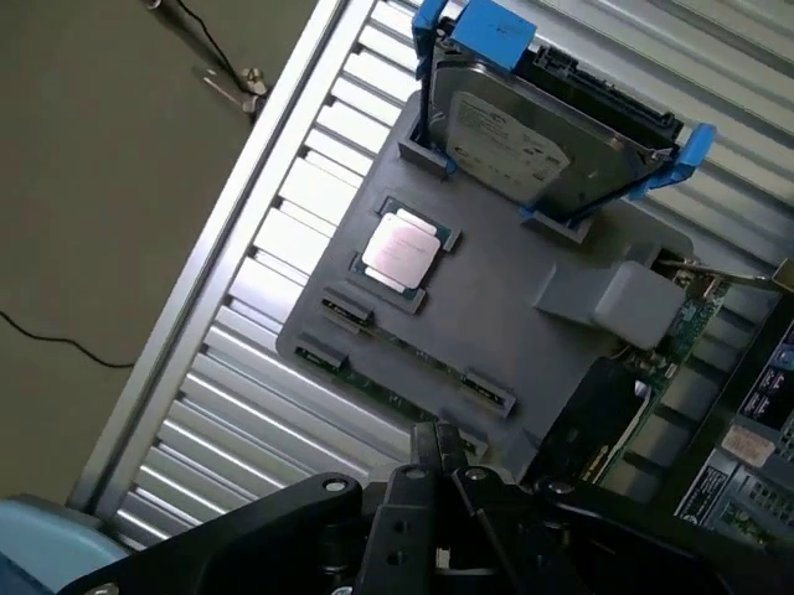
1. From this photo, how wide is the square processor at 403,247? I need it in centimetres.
~4.3 centimetres
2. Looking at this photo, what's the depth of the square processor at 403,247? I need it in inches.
~12.7 inches
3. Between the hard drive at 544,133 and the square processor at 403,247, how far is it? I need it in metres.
~0.135 metres
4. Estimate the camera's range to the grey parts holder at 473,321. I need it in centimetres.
~33.6 centimetres
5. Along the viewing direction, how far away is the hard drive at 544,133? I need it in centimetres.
~20.5 centimetres
